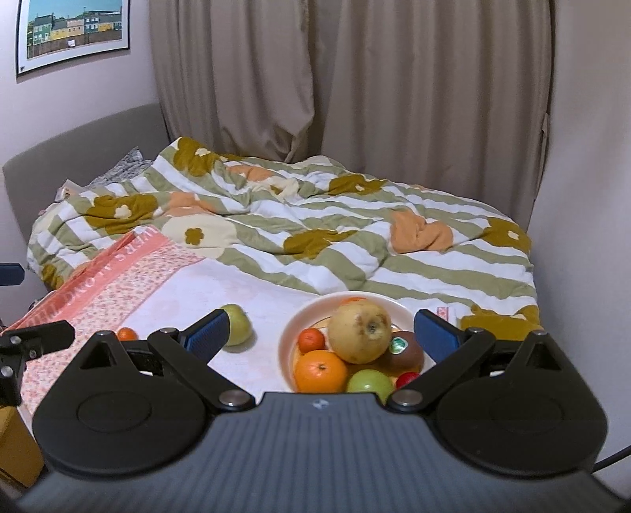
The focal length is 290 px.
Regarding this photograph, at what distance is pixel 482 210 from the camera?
1076 mm

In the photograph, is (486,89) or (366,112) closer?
(486,89)

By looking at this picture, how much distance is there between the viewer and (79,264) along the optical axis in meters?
0.798

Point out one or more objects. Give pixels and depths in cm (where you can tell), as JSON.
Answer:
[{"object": "small mandarin", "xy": [310, 340], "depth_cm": 34.1}, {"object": "brown kiwi", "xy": [406, 351], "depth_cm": 31.1}, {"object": "white bowl", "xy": [286, 347], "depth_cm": 34.7}, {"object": "large yellow pear", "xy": [360, 332], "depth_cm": 28.5}, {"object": "small red fruit", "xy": [407, 379]}, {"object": "big orange", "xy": [320, 371], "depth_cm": 28.8}]

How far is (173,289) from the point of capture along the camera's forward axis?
459 millimetres

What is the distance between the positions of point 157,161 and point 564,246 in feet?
5.591

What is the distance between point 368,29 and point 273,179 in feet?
2.744

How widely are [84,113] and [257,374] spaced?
162.0 cm

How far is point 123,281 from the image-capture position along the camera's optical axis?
18.36 inches

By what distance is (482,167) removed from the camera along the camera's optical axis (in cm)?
124.9

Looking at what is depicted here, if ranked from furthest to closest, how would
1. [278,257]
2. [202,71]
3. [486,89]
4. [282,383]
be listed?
[202,71], [486,89], [278,257], [282,383]

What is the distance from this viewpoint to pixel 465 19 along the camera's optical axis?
0.866 meters

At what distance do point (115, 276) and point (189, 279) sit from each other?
17.1 centimetres

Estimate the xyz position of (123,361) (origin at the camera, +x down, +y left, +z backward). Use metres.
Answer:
(0.034, 0.055, -0.065)

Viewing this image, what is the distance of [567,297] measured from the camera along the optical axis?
0.672 meters

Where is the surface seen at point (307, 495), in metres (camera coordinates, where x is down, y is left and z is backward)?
(0.038, 0.002, -0.032)

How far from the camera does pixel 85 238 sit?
870 millimetres

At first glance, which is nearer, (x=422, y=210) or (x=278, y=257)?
(x=278, y=257)
